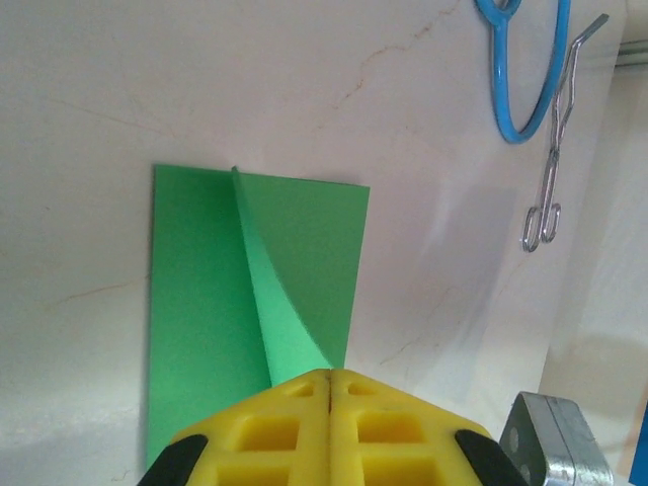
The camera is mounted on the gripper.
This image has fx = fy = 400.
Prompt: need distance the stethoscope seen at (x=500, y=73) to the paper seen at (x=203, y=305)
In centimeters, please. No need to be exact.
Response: Approximately 24 cm

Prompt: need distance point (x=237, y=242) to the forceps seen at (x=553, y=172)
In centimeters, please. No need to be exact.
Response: Approximately 40 cm

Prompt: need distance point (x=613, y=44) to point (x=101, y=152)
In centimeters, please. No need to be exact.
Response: Approximately 69 cm

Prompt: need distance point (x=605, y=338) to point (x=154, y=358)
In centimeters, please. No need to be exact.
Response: Approximately 71 cm

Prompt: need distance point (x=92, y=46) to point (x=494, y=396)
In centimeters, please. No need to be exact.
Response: Approximately 45 cm

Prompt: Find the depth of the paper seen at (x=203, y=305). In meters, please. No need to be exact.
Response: Approximately 0.13 m

